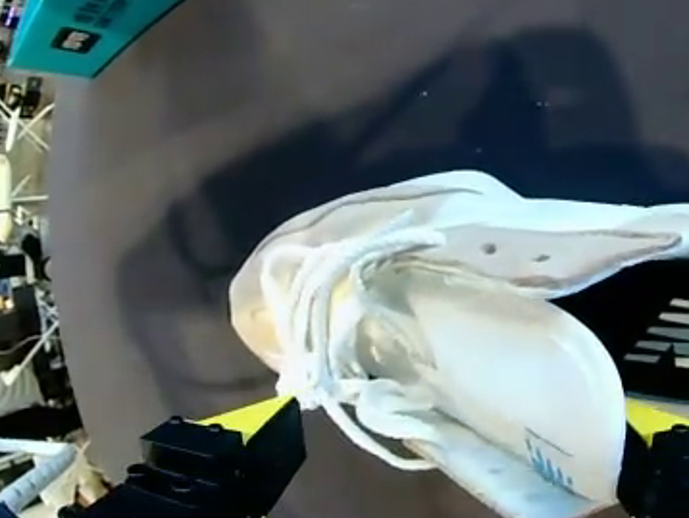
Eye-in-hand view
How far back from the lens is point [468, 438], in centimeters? 10.0 centimeters.
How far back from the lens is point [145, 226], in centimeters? 36.6 centimeters.
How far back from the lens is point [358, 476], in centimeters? 25.5 centimeters.
